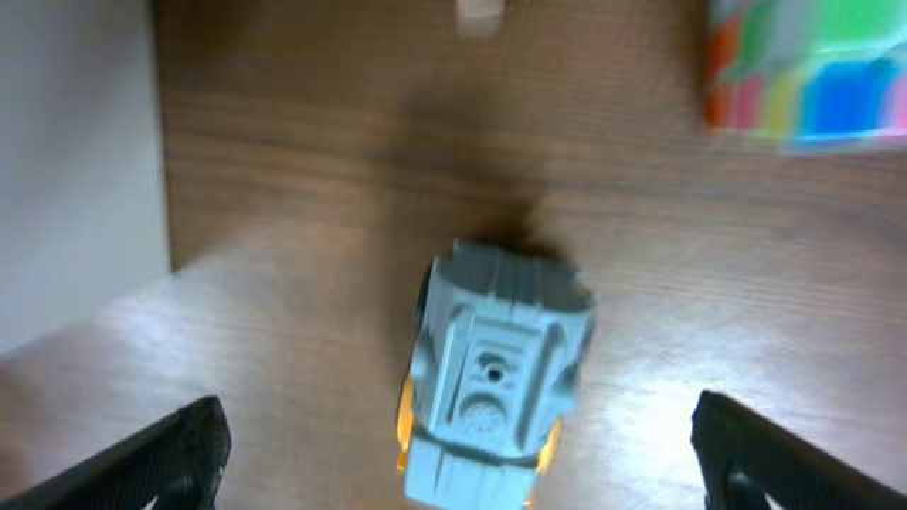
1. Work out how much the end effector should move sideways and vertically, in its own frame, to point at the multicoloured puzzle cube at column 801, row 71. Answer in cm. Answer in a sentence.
Aligning the claw with the multicoloured puzzle cube at column 801, row 71 in gripper coordinates takes 8.4 centimeters to the right and 6.5 centimeters up.
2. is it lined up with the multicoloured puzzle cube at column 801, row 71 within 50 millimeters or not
no
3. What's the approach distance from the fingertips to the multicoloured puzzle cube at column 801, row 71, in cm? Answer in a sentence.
Ignoring sideways offset, the multicoloured puzzle cube at column 801, row 71 is ahead of the fingertips along the gripper's axis by 4.5 centimeters.
